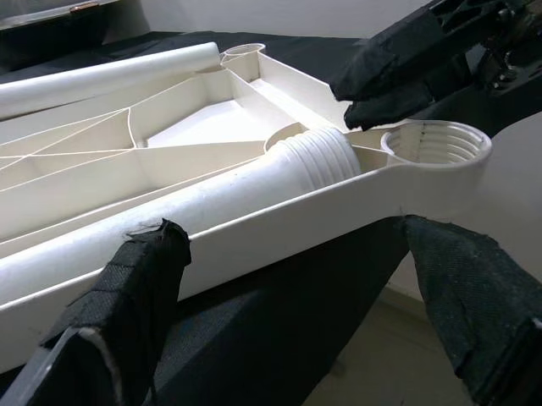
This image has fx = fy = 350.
Next, the distance between the surface at (150, 69) and the surface at (175, 355).
a. 34 cm
b. 142 cm
c. 70 cm
d. 17 cm
a.

Guess how far the surface at (150, 69) is from the lens.
a. 40 cm
b. 82 cm
a.

What distance is the surface at (175, 355) from the camera at?
a. 5 cm
b. 9 cm
c. 15 cm
d. 25 cm
c.

How far off is the surface at (113, 28) from whoever took this picture?
a. 91 cm
b. 635 cm
c. 332 cm
d. 174 cm
a.

